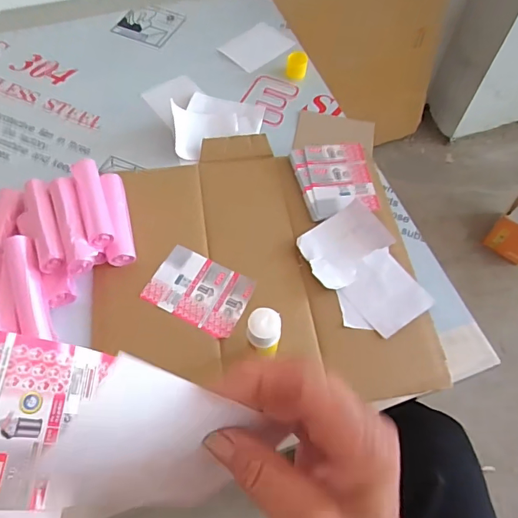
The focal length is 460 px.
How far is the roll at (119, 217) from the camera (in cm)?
54.0
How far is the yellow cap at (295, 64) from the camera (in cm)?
69.9
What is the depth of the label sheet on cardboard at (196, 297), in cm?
51.1
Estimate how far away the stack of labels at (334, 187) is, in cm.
59.5
